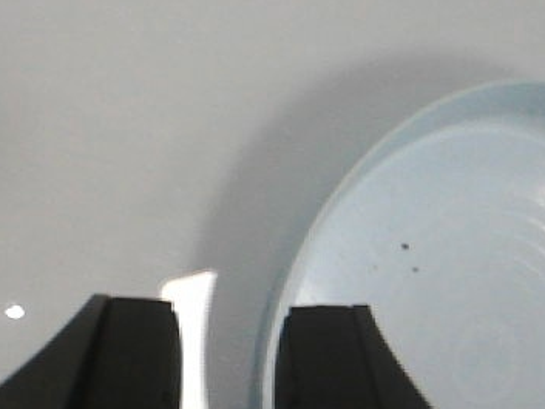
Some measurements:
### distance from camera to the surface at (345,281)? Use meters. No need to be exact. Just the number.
0.24

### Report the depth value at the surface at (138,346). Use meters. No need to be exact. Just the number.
0.10

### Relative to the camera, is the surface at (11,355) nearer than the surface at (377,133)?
yes

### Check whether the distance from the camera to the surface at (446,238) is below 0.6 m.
yes

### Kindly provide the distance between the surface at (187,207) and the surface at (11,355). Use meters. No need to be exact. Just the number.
0.06

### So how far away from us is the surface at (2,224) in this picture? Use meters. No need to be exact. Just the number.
0.20

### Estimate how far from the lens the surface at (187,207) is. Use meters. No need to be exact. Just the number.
0.22

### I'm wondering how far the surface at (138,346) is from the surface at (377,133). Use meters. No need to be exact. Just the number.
0.15

